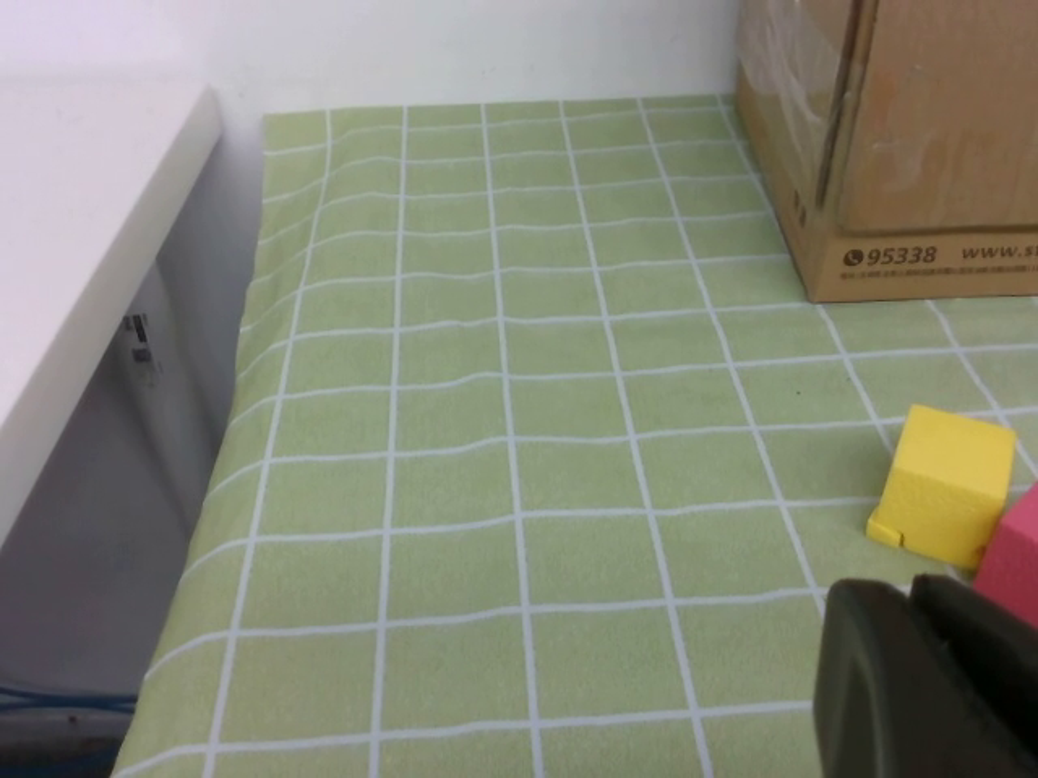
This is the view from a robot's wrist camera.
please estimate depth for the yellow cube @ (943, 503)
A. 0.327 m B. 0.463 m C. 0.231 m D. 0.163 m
A. 0.327 m

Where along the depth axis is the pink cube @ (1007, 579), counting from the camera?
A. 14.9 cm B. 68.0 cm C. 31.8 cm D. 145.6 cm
C. 31.8 cm

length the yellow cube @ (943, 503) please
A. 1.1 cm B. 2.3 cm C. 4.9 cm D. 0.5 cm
C. 4.9 cm

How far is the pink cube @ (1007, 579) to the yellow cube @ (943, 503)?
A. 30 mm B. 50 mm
A. 30 mm

